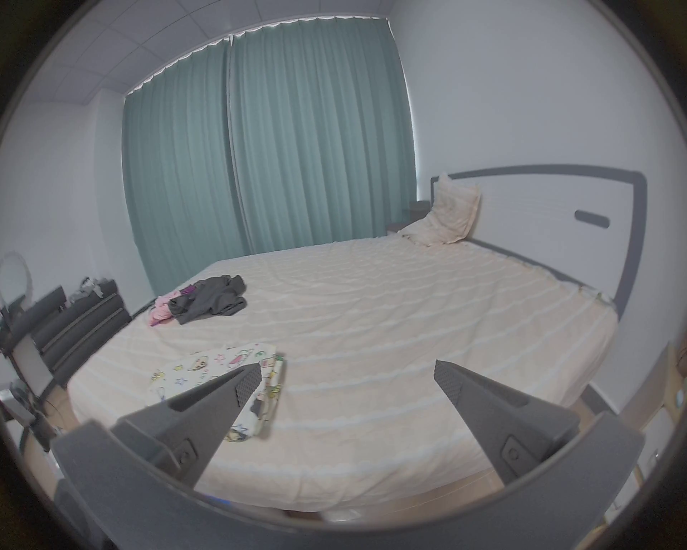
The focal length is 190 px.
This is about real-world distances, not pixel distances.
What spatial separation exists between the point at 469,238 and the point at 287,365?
1.24 m

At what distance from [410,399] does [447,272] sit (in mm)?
586

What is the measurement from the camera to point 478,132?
753 mm

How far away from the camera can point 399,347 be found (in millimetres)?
384

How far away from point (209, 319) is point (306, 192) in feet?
4.50

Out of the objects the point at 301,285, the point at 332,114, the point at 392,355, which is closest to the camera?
the point at 392,355

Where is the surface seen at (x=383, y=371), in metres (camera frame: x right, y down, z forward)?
(0.077, 0.184, 0.325)

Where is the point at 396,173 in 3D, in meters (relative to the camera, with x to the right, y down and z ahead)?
(0.532, -1.000, 1.644)

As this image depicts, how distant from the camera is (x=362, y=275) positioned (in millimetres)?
784

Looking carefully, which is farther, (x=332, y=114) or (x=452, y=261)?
(x=332, y=114)

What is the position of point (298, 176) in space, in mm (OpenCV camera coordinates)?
(-396, -887, 1526)

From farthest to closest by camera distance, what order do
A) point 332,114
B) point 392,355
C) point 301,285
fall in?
1. point 332,114
2. point 301,285
3. point 392,355

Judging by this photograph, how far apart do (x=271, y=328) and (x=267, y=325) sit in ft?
0.09

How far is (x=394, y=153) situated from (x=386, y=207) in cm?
54.6

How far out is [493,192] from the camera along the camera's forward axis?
0.79 m

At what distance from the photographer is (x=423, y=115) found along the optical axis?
1.21 metres

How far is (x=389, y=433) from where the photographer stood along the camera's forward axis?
0.720 ft

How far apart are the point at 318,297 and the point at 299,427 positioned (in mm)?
432

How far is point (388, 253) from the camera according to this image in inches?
39.80

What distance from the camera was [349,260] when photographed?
98.8cm

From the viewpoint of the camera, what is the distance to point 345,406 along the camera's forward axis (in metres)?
0.27

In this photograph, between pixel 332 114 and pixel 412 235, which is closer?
pixel 412 235
